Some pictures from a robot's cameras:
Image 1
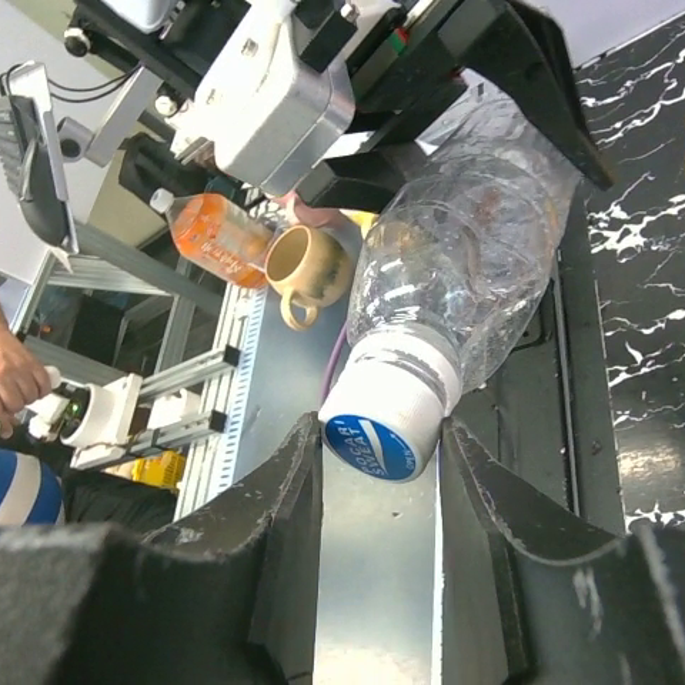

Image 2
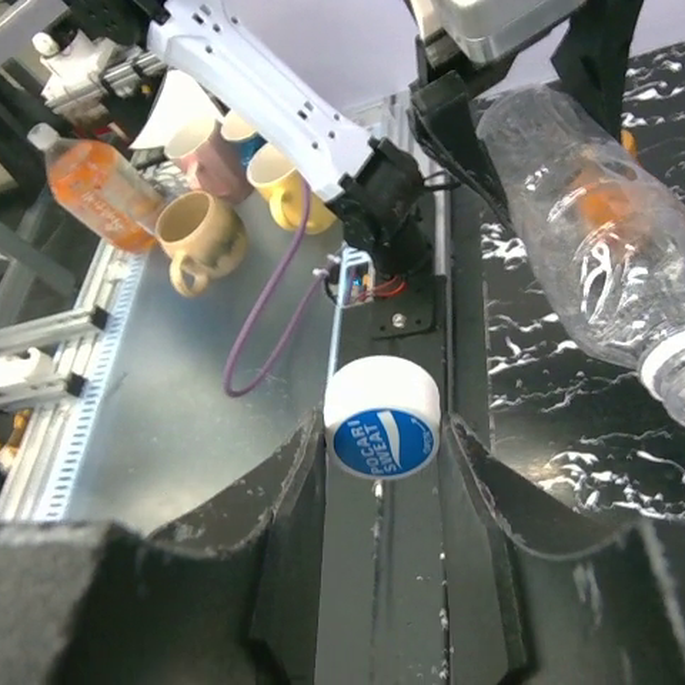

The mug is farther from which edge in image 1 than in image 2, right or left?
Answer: Left.
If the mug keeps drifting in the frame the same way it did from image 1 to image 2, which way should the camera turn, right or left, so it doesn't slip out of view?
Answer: Left.
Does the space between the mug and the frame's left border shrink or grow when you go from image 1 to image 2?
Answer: Shrink.
